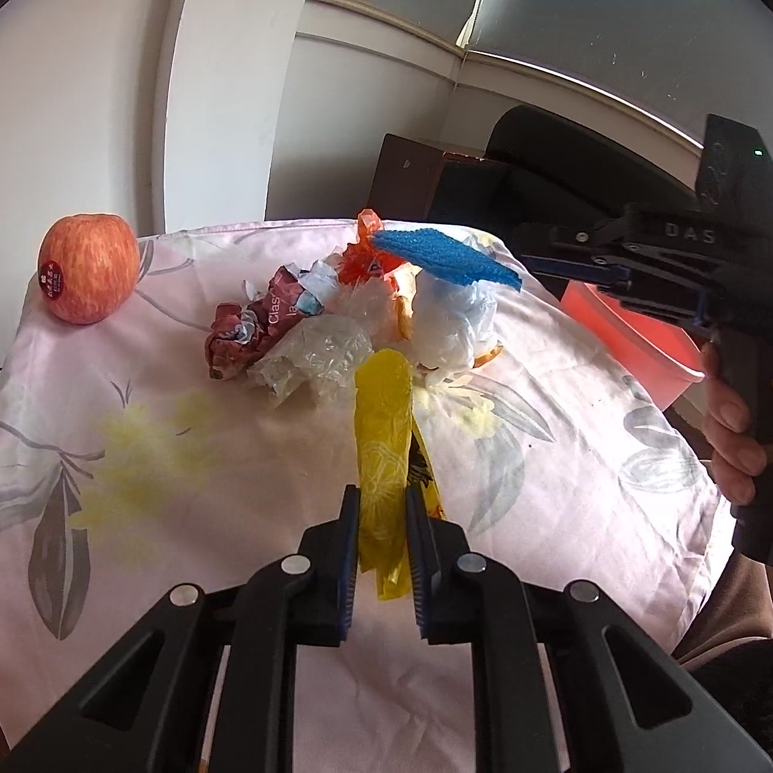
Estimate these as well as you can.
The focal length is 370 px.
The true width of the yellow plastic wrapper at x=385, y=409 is 1.5 cm.
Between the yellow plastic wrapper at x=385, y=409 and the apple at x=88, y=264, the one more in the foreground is the yellow plastic wrapper.
